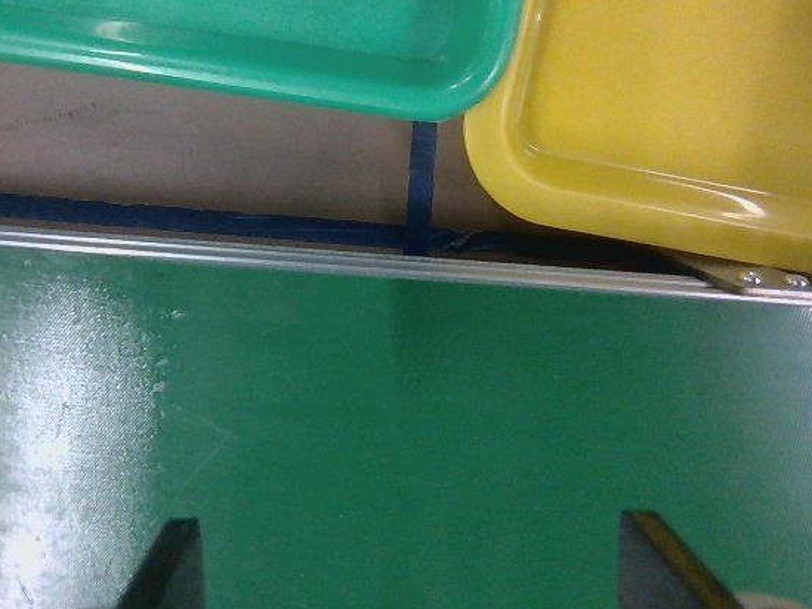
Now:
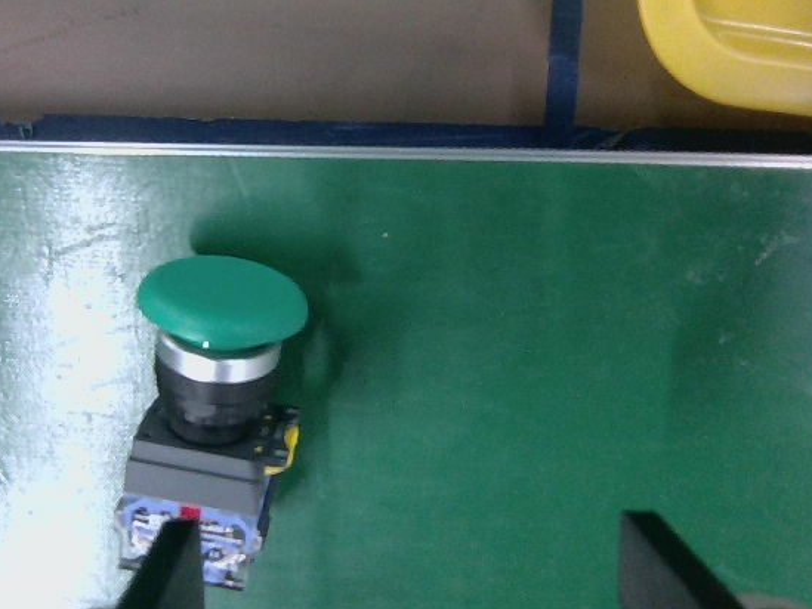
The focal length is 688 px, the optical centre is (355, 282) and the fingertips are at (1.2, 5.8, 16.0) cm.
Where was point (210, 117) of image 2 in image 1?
[129, 203]
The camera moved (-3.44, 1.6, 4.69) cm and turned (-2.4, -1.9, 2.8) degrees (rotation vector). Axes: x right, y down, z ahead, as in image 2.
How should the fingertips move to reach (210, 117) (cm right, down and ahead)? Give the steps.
In image 1: (129, 203)
Lens distortion: small
With the camera's turn undone = (129, 203) rotated by (2.4, 1.9, -2.8) degrees = (149, 185)
Parallax in y = 185 - 117 = 68 px
Pixels from centre = 185 - 282 = -97 px
Depth = (focal length * move down - pixels from centre * move ahead) / parallax = (688 * 1.6 - (-97) * 4.69) / 68 = (1100.8 - (-454.93)) / 68 = 1555.73 / 68 = 22.9 cm
Right of the camera = (x - centre x) * depth / focal length = (210 - 355) * 22.9 / 688 = -4.8 cm
Down from the camera = (y - centre y) * depth / focal length = (117 - 282) * 22.9 / 688 = -5.5 cm
From the fingertips = (right, down, depth) - fingertips = (-4.8, -5.5, 22.9) - (1.2, 5.8, 16.0) = (-6.0, -11.3, 6.9) cm
Would closing now pinch that exact spot? no
